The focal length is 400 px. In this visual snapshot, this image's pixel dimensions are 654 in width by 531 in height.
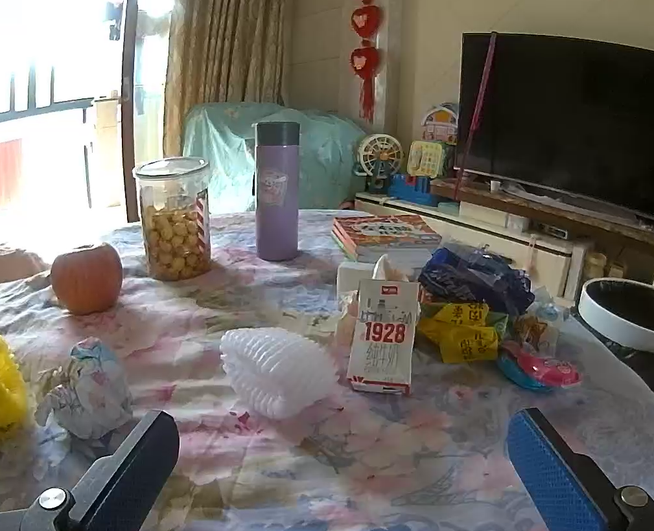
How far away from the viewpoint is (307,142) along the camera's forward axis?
204.0cm

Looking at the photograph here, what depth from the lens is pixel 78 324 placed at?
0.380 metres

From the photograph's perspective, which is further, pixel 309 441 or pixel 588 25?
pixel 588 25

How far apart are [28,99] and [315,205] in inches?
92.20

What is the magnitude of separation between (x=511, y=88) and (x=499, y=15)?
0.462 m

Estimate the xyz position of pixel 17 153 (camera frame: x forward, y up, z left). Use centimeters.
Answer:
(231.5, 88.0, 225.8)

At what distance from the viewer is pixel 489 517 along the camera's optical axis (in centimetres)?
18.2

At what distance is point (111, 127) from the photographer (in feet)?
8.117

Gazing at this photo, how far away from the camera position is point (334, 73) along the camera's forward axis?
2326 millimetres

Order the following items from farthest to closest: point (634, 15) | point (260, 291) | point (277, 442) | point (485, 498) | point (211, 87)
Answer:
point (211, 87), point (634, 15), point (260, 291), point (277, 442), point (485, 498)

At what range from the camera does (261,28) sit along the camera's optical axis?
2346 mm

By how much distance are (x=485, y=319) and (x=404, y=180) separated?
1697mm

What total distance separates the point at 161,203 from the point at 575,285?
4.855ft

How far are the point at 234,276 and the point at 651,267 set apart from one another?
1.623 metres

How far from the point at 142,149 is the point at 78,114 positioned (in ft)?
3.262

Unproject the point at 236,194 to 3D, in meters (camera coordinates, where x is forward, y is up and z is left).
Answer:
(1.973, 0.349, 0.441)

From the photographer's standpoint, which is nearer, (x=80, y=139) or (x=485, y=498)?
(x=485, y=498)

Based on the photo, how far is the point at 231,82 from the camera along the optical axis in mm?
2344

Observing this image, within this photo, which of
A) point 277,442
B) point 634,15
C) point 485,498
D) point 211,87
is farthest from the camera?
point 211,87

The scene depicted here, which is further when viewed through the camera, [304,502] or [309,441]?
[309,441]

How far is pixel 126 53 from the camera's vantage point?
1.913 metres

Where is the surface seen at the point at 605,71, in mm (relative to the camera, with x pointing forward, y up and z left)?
(1224, 804, -1073)

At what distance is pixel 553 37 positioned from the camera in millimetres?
1337
